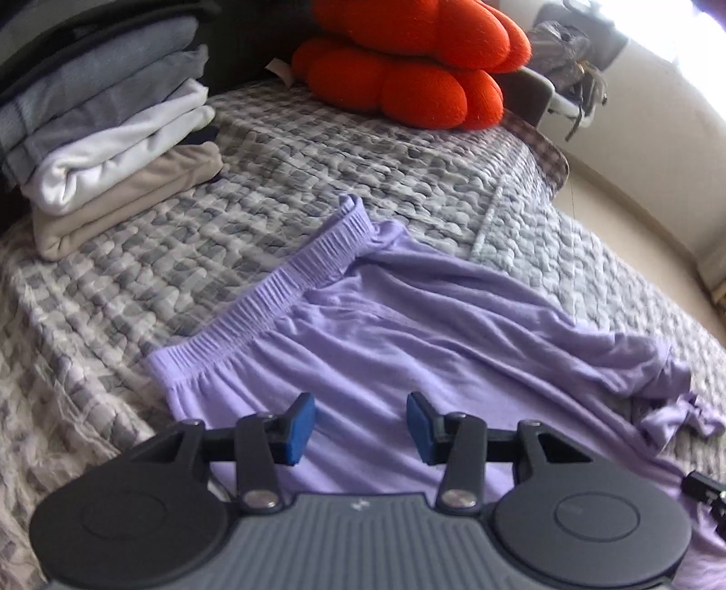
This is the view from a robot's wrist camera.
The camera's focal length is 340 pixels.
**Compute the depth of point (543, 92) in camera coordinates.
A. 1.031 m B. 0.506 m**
B.

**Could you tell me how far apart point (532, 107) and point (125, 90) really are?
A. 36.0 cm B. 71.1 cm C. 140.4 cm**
B.

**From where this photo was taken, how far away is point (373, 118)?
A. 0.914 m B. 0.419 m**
B.

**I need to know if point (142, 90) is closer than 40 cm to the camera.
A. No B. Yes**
B.

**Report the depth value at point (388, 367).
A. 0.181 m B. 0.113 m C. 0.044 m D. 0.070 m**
A.

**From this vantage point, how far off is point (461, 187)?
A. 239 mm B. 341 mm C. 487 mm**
B.

